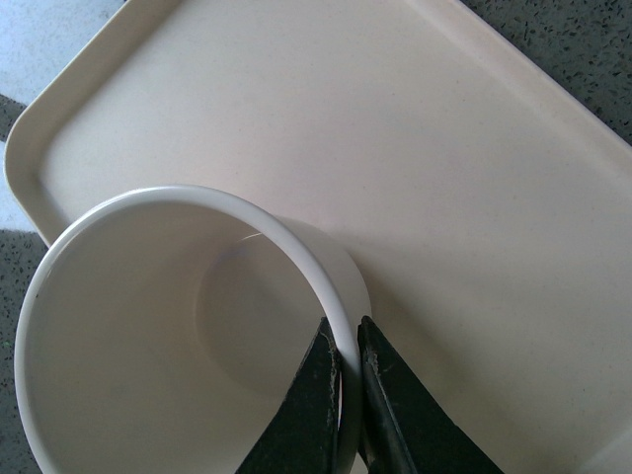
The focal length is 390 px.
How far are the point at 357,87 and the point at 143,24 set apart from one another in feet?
0.396

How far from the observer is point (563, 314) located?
0.160 m

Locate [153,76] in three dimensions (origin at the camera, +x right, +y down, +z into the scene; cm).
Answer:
(-8.5, -8.7, 20.5)

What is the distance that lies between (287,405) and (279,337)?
10.9cm

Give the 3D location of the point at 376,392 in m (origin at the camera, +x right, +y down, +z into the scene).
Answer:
(0.011, 0.028, 0.072)

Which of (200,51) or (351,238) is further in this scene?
(200,51)

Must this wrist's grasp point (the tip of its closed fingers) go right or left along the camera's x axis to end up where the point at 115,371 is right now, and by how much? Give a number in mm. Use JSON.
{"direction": "left", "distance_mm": 74}

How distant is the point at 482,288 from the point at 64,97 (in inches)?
9.07

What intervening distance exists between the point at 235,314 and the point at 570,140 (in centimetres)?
16.4

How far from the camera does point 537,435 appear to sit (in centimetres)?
15.7

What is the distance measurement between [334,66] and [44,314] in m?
0.156

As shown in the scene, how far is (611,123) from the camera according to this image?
163mm

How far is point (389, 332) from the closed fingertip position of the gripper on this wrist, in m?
0.077

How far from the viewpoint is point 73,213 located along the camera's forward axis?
205 mm

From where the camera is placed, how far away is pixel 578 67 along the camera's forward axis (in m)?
0.168

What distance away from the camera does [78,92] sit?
0.209 metres

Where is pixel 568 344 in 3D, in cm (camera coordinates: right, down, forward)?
(10.2, 4.2, 15.8)

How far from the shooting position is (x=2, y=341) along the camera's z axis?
20.7 centimetres

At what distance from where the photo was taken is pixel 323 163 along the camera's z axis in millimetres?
184

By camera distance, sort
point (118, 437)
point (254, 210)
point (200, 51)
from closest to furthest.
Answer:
point (254, 210)
point (118, 437)
point (200, 51)

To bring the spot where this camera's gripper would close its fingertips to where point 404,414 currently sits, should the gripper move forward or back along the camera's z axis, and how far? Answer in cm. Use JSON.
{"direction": "back", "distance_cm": 3.4}

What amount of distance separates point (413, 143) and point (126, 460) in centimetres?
16.0

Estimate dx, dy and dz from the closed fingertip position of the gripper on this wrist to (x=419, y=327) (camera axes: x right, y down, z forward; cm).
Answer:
(3.6, 1.4, 6.9)

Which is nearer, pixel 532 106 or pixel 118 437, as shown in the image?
pixel 118 437

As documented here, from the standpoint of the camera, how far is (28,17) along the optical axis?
226mm

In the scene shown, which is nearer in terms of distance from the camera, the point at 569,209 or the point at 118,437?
the point at 118,437

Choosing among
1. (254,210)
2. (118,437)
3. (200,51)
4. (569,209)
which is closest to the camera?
(254,210)
